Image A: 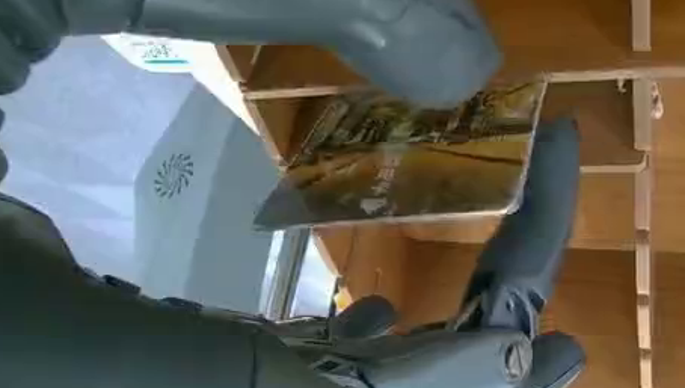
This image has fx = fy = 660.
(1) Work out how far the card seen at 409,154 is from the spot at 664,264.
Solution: Around 0.133 m.
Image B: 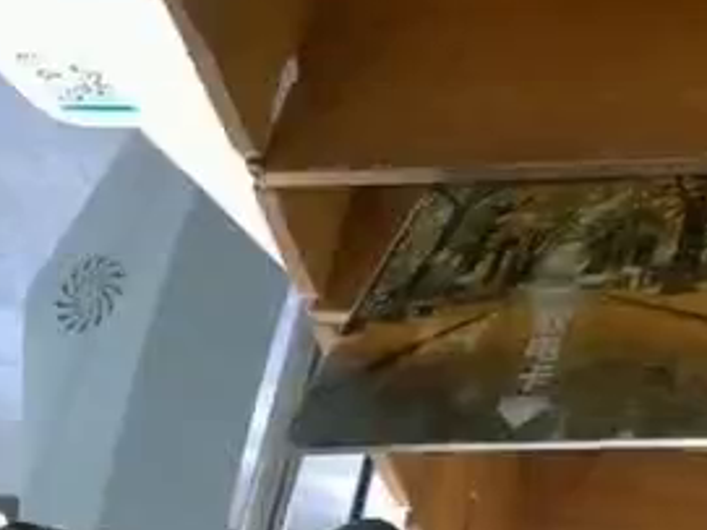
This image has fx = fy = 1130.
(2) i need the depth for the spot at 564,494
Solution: Around 0.225 m.
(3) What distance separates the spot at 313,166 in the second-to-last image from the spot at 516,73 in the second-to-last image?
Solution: Around 0.042 m.
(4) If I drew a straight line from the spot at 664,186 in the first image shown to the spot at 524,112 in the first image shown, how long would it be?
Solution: Around 0.099 m.
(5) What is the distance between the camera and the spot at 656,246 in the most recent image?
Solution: Around 0.108 m.
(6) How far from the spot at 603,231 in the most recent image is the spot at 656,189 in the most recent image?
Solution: Around 0.008 m.
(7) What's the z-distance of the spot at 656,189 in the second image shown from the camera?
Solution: Around 0.114 m.
